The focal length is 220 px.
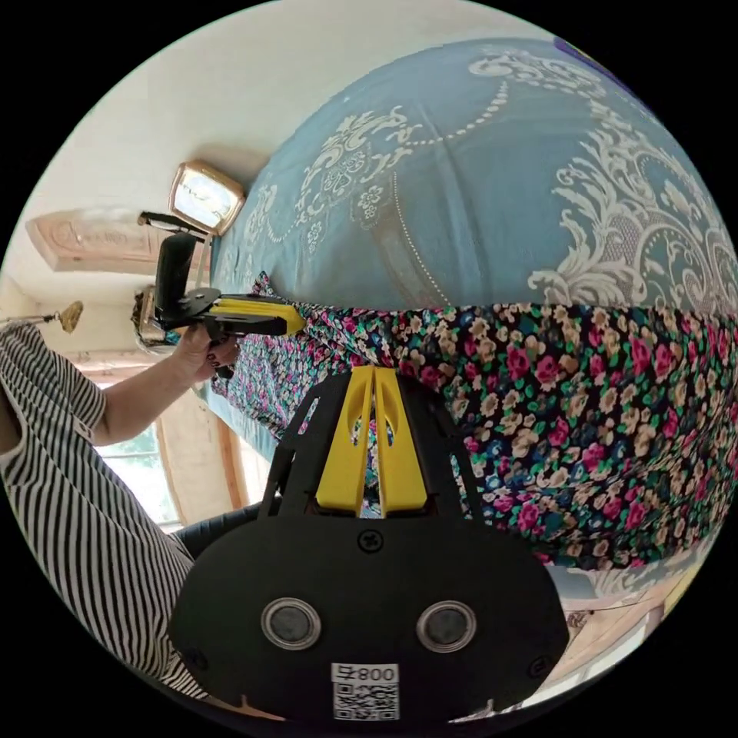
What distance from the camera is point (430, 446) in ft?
0.246

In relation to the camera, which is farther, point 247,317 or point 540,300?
point 247,317

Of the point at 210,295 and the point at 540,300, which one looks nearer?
the point at 540,300

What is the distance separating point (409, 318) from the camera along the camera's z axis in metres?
0.152

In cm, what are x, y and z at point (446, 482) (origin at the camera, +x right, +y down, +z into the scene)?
(2.4, 3.5, 6.3)

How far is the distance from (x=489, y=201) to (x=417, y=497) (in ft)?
0.670

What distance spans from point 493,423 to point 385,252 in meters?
0.177

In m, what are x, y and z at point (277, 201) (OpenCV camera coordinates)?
(-0.223, -0.411, 0.387)

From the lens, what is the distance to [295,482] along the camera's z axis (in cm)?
6.2

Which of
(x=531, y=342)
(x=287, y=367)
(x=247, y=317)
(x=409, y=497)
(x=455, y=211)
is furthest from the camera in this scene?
(x=287, y=367)

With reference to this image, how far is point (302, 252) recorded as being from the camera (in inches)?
11.63

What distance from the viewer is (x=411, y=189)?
0.170 m

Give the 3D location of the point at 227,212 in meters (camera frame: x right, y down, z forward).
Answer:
(-0.642, -0.719, 0.670)

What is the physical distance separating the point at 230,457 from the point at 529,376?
11.706 feet

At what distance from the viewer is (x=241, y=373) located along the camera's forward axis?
0.442m

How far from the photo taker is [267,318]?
0.680 ft

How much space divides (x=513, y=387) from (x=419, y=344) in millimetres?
68

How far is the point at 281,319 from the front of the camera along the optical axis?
0.218 metres

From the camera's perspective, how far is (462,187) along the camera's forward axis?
0.450 ft

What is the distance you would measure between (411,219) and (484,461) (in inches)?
8.25

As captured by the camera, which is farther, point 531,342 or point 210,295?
point 210,295

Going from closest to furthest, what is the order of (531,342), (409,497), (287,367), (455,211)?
1. (409,497)
2. (531,342)
3. (455,211)
4. (287,367)

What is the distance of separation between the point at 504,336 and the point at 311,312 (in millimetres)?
197
